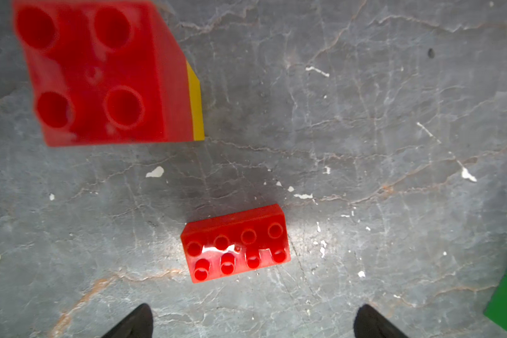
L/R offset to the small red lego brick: Left: 1.2 cm.
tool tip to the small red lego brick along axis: 4.0 cm.
